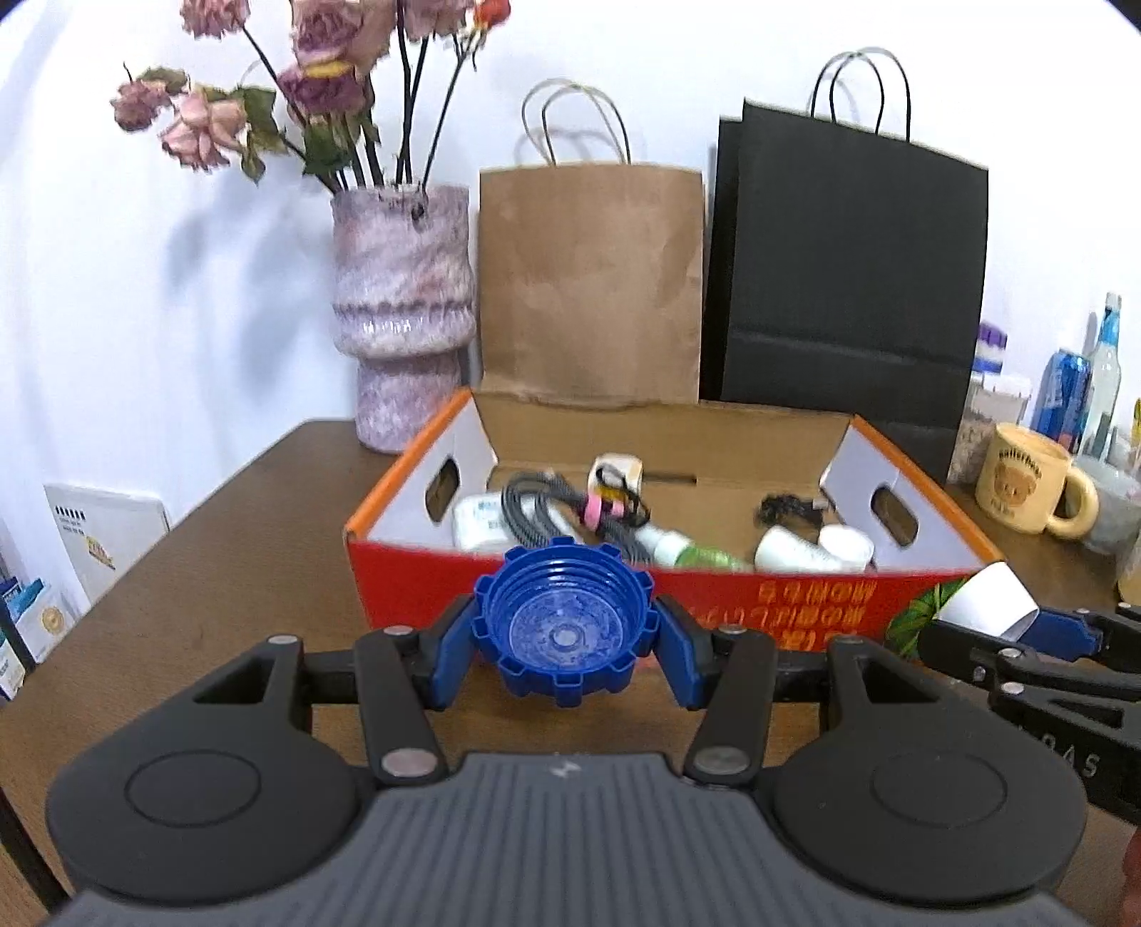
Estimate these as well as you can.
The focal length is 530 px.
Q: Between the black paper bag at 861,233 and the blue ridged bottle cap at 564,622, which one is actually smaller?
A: the blue ridged bottle cap
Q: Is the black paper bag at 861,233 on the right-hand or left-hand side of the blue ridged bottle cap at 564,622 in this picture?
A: right
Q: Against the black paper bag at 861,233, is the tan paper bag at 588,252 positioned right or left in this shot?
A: left
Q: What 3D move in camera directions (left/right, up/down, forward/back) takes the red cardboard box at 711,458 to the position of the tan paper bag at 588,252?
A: left 0.100 m, up 0.180 m and forward 0.006 m
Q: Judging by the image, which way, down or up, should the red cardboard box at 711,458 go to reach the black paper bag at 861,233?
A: up
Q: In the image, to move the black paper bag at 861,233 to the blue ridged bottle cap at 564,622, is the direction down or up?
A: down
